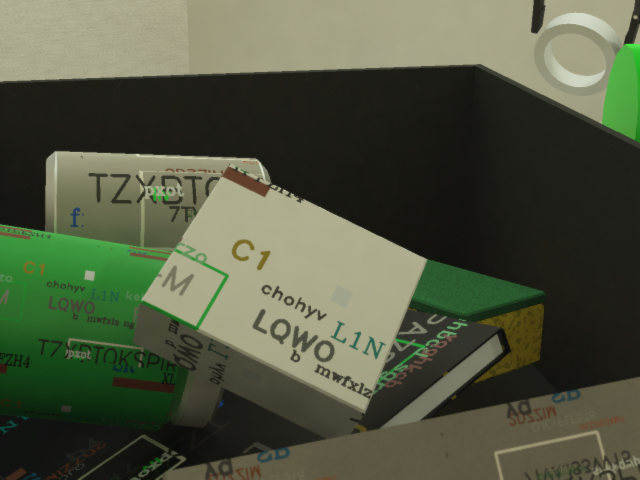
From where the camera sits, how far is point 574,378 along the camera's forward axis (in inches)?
21.06

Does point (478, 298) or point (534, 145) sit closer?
point (478, 298)

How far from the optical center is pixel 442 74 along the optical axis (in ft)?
2.077

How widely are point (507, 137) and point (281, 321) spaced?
12.91 inches

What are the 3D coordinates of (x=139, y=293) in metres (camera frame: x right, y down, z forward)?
(-0.067, 0.020, 0.339)

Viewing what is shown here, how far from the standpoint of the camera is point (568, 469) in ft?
0.592

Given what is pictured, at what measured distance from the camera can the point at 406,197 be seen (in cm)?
66.2

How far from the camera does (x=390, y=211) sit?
0.663 meters

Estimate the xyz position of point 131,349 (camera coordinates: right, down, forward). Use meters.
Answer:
(-0.069, 0.040, 0.333)

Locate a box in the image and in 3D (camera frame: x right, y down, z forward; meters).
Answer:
[280, 303], at (-0.014, 0.022, 0.318)

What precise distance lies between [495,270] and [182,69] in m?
1.641

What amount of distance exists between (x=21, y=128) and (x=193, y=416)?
298mm

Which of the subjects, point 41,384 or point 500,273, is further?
point 500,273

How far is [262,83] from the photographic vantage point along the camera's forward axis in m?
0.605

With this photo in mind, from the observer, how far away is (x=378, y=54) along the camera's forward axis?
336.5 cm

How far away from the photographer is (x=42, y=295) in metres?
0.326

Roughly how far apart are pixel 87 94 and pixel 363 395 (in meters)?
0.350

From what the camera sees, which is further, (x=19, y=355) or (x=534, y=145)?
(x=534, y=145)
